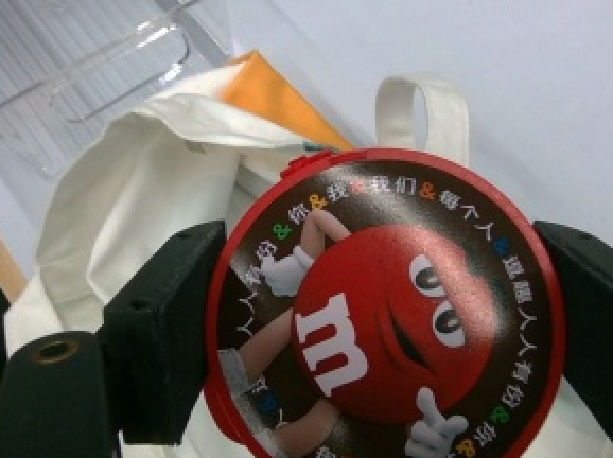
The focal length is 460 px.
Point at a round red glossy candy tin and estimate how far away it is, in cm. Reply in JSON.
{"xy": [387, 310], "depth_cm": 8.1}
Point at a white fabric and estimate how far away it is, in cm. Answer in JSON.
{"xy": [185, 162], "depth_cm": 24.7}
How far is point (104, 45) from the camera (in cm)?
33.2
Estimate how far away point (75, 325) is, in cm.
23.1
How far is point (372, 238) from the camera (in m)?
0.08
